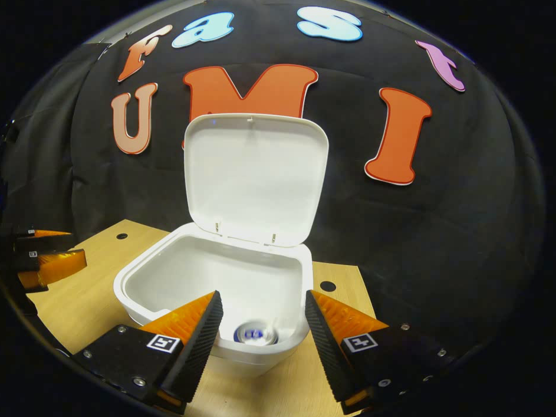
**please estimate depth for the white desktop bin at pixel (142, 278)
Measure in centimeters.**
That's 16.3 cm.

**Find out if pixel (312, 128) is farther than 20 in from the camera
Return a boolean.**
false

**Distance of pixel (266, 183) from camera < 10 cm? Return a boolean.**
false

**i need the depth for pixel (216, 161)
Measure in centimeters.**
The depth is 23.5 cm.

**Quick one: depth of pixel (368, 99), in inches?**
Depth: 13.1 in.

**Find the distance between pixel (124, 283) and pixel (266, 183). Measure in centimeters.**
Approximately 21.8 cm.

